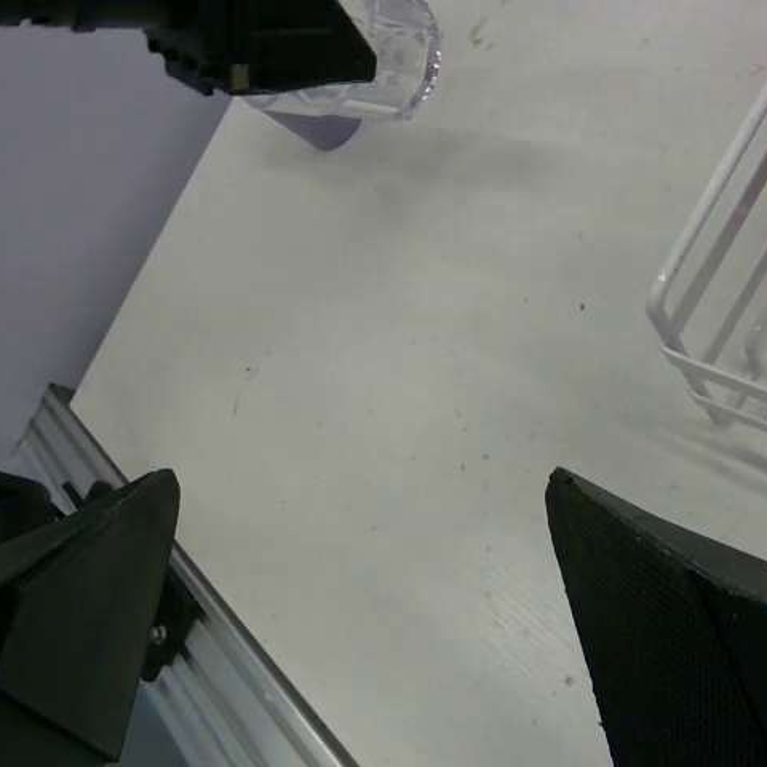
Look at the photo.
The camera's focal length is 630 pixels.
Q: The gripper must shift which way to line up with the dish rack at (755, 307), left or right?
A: Right
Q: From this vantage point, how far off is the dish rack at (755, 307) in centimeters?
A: 29.9 cm
